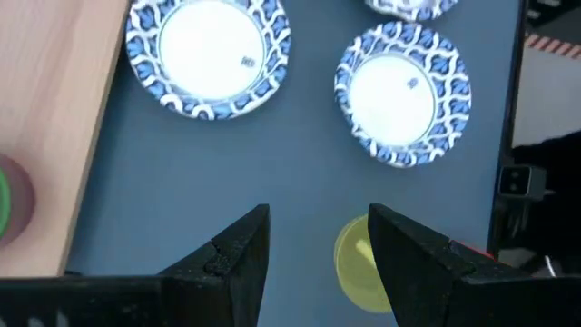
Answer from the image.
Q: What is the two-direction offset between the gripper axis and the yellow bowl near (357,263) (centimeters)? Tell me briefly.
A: The gripper should go 8 centimeters right and 20 centimeters down.
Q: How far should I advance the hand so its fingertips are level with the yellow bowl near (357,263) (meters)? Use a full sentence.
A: The forward distance from the fingertips along the gripper's pointing direction to the yellow bowl near (357,263) is 0.23 meters.
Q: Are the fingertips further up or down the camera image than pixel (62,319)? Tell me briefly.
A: In the camera image, the fingertips appear further up.
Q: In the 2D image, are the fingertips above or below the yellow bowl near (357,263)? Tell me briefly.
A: In the 2D image, the fingertips are above the yellow bowl near (357,263).
